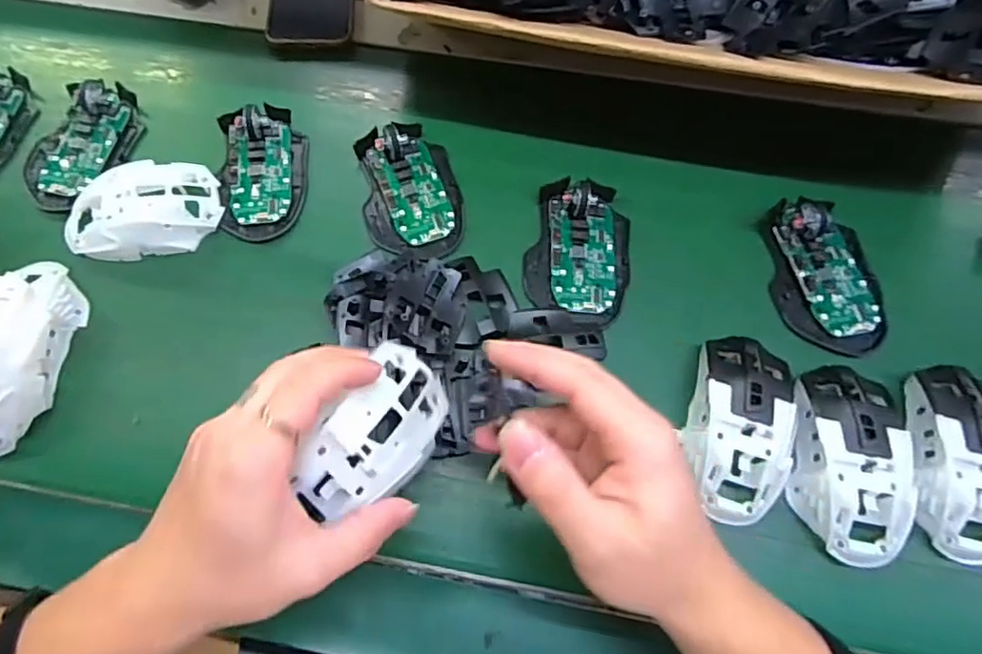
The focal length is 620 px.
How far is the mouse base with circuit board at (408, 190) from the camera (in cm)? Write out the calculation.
Opposite edges: (416, 123), (416, 257)
Physical size: about 10.0 cm
Size in the image = 257 - 123 = 134 px
Distance = focal length * physical size / size in the image = 620 * 10.0 / 134 = 46.3 cm
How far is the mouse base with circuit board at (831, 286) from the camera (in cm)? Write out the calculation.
Opposite edges: (784, 199), (856, 357)
Physical size: about 12.3 cm
Size in the image = sqrt((856 - 784)^2 + (357 - 199)^2) = 174 px
Distance = focal length * physical size / size in the image = 620 * 12.3 / 174 = 43.8 cm
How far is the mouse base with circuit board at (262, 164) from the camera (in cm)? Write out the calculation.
Opposite edges: (261, 105), (265, 243)
Physical size: about 10.6 cm
Size in the image = sqrt((265 - 261)^2 + (243 - 105)^2) = 138 px
Distance = focal length * physical size / size in the image = 620 * 10.6 / 138 = 47.6 cm
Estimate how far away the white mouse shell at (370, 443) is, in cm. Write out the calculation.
Opposite edges: (429, 367), (313, 519)
Physical size: about 10.1 cm
Size in the image = sqrt((429 - 313)^2 + (519 - 367)^2) = 191 px
Distance = focal length * physical size / size in the image = 620 * 10.1 / 191 = 32.8 cm
